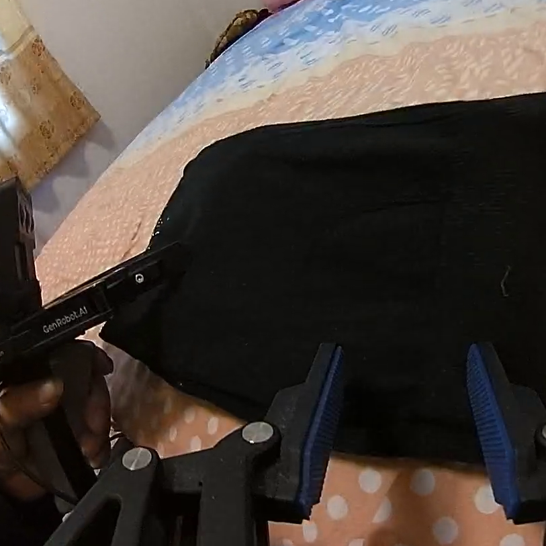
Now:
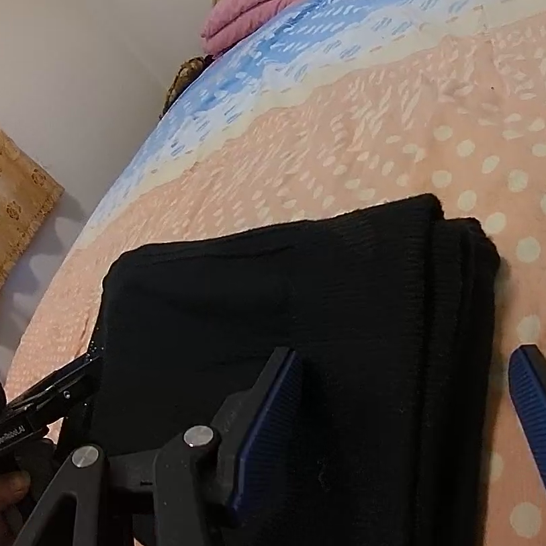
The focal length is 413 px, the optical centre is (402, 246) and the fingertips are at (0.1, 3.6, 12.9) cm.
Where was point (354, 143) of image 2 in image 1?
[461, 83]
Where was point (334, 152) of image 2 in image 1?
[443, 87]
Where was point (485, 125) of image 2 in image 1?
out of view
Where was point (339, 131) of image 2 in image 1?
[445, 74]
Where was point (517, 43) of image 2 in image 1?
out of view
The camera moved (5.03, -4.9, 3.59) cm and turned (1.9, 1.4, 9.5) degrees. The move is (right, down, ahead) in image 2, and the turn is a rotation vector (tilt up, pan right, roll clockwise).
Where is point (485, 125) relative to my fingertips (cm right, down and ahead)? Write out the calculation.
Match in image 1: out of view, so can't triangulate
Depth by eye: about 17.9 cm
Right of the camera: about 3.8 cm
Down from the camera: about -5.5 cm
From the fingertips = (right, down, depth) - fingertips = (3.8, -5.5, 17.9) - (0.1, 3.6, 12.9) = (3.7, -9.1, 5.0) cm
Between the fingers? no
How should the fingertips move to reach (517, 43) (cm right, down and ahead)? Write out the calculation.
Match in image 1: out of view, so can't triangulate
Depth by eye: about 24.0 cm
Right of the camera: about 7.5 cm
Down from the camera: about -13.3 cm
From the fingertips = (right, down, depth) - fingertips = (7.5, -13.3, 24.0) - (0.1, 3.6, 12.9) = (7.4, -16.9, 11.1) cm
Between the fingers? no
